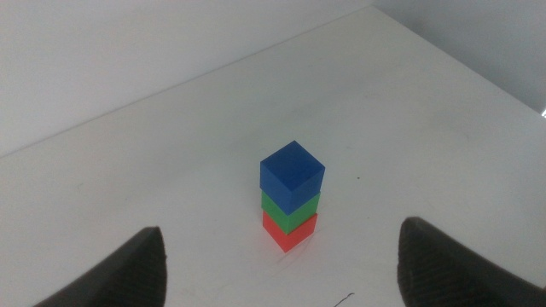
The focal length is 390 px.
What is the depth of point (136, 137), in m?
0.643
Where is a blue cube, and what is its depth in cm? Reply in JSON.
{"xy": [291, 169], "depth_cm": 41.2}
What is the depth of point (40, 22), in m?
0.501
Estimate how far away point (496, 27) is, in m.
0.799
